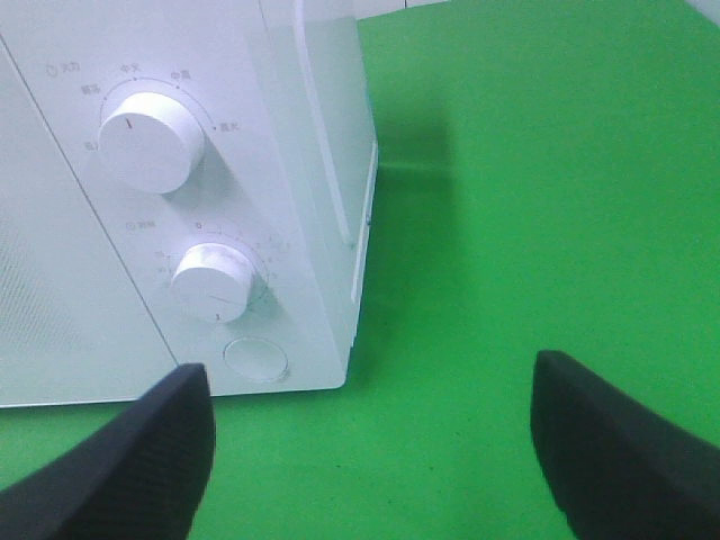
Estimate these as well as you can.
- How is the power knob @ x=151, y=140 positioned relative to the gripper's fingertips? Answer with x, y, z in centimeters, where the camera axes are x right, y down, z forward.
= (-8.0, -7.3, 9.5)
